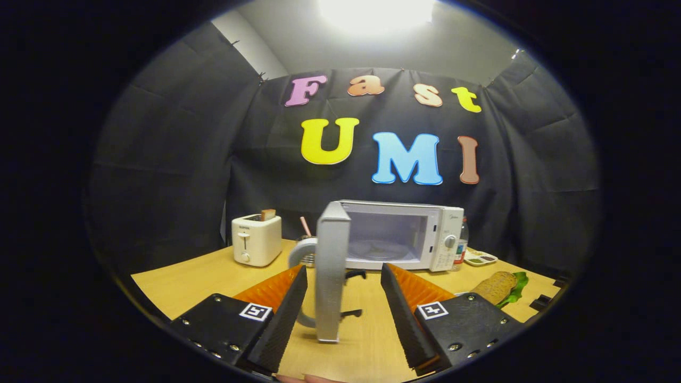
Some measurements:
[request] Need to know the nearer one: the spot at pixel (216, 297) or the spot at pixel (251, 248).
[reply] the spot at pixel (216, 297)
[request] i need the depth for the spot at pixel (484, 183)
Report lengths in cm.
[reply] 72.0 cm
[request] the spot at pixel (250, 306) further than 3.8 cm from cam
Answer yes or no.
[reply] yes
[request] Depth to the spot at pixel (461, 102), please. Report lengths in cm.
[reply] 76.3 cm
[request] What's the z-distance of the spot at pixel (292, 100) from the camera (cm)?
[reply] 91.5 cm
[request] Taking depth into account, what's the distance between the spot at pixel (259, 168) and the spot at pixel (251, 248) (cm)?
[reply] 59.1 cm
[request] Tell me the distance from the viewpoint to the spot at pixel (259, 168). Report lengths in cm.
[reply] 87.1 cm
